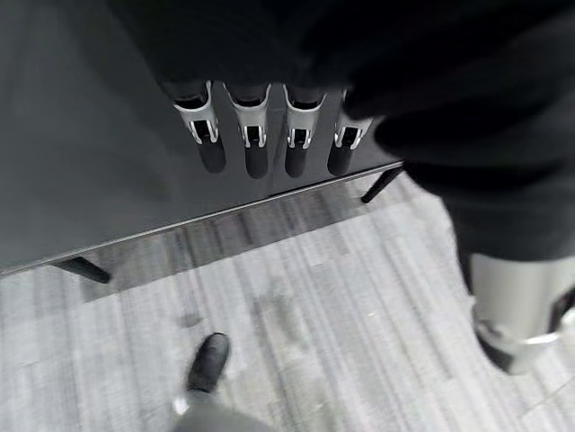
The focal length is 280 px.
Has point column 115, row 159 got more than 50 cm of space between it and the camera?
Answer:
No
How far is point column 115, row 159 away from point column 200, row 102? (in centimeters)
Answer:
17.9
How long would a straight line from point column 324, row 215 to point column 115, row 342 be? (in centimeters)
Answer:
52.6
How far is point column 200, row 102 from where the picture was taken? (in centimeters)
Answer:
11.6
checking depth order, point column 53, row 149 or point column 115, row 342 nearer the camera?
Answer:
point column 53, row 149
